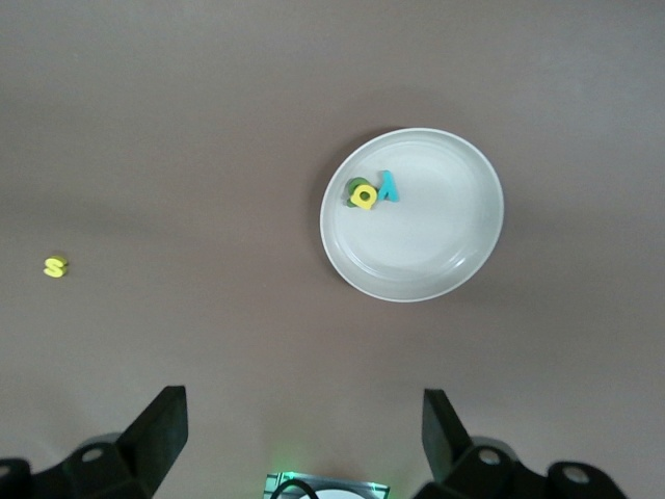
Of the spot at pixel (378, 404) and the spot at pixel (600, 20), the lower depth value goes to the spot at pixel (600, 20).
Judging by eye, the spot at pixel (393, 396) is 56.3 centimeters from the camera.
The Euclidean distance from the spot at pixel (546, 203) to the spot at pixel (378, 404) measures 34.5 centimeters.
In this image, the depth of the spot at pixel (343, 226) is roughly 45.2 centimeters.
In camera coordinates, the spot at pixel (645, 292) has a depth of 50.3 centimeters.
Seen from the camera, the spot at pixel (615, 287) lies at a depth of 49.9 centimeters.
The Euclidean distance from the spot at pixel (393, 396) to the spot at pixel (645, 292) measures 35.1 centimeters.
